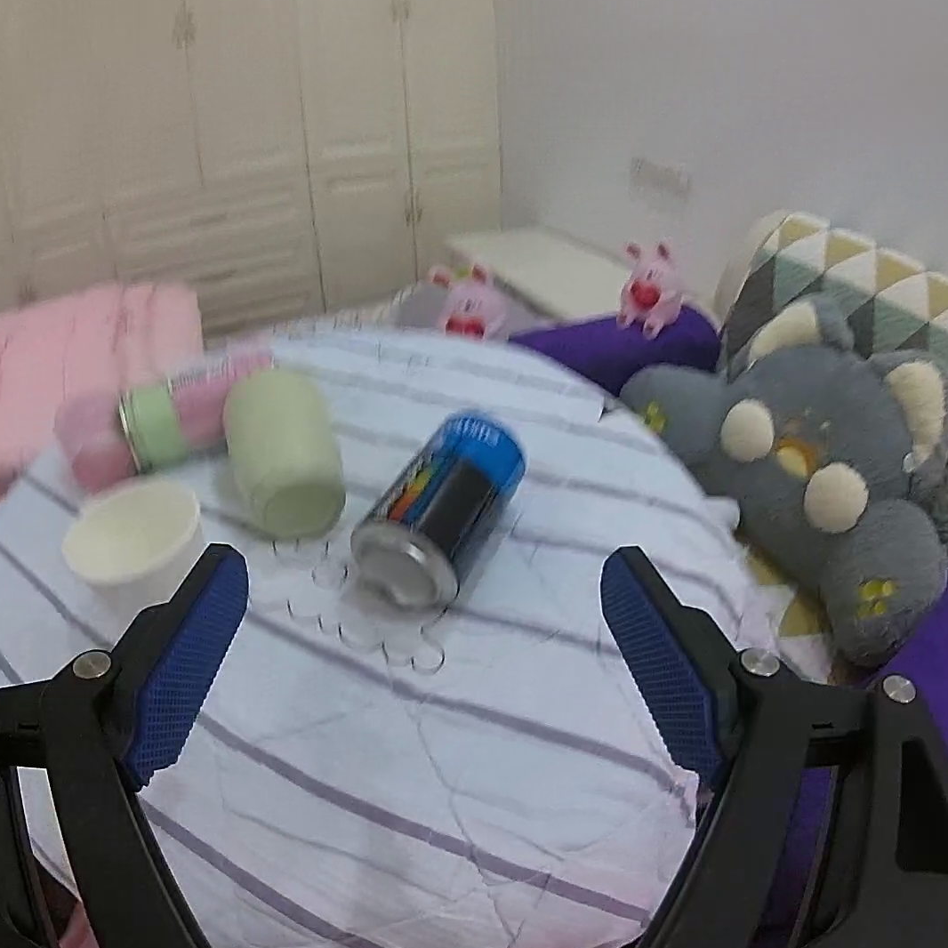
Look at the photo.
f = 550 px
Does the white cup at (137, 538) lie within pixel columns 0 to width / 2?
Yes

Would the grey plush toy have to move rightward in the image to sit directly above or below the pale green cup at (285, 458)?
No

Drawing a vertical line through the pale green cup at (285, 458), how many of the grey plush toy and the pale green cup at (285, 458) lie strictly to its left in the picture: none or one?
None

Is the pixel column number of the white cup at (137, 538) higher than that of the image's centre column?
No

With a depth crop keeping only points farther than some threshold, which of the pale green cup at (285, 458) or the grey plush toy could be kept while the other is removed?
The grey plush toy

